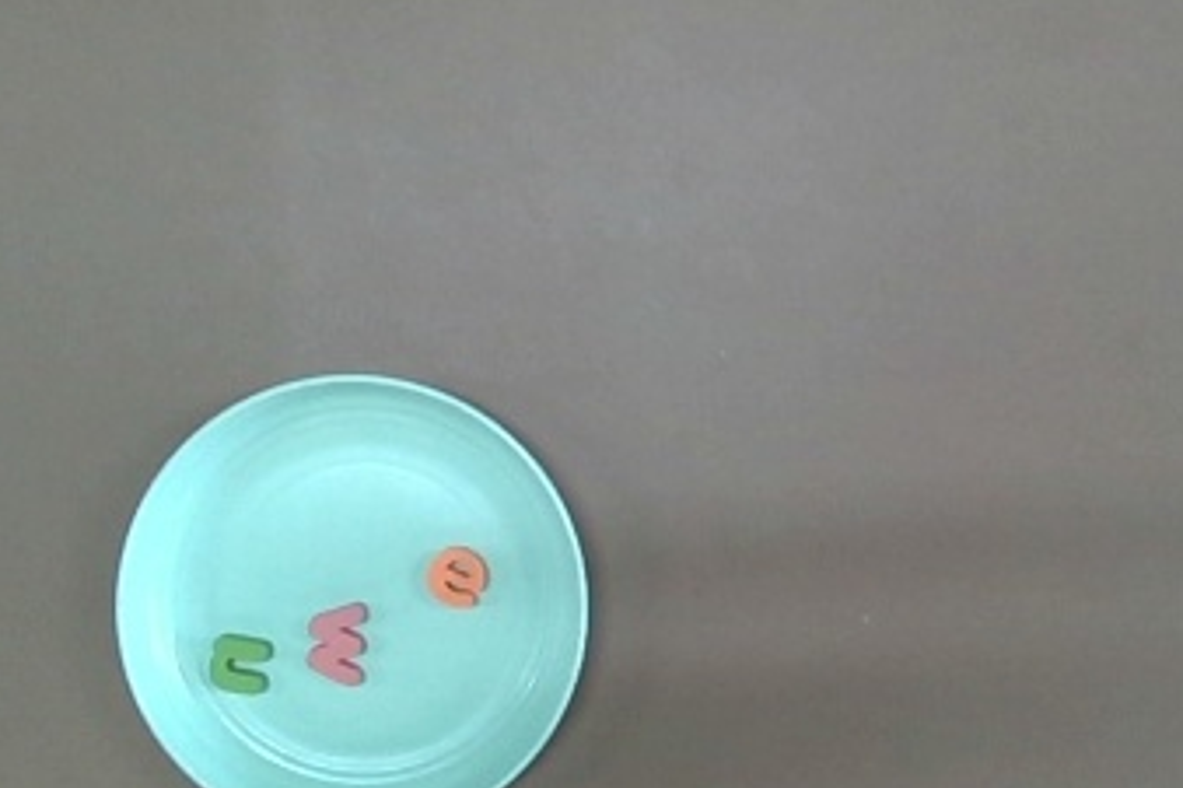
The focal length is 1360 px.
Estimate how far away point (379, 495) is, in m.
0.590
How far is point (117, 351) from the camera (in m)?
0.592
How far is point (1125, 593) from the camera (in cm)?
59.8
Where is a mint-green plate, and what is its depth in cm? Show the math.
Position in the image: (351, 607)
Edge pixels: (117, 607), (586, 607)
Size in pixels = 586 - 117 = 469 px
True size ≈ 19.8 cm
Depth = focal length × true size / size in pixels = 1360 × 19.8 / 469 = 57.4 cm
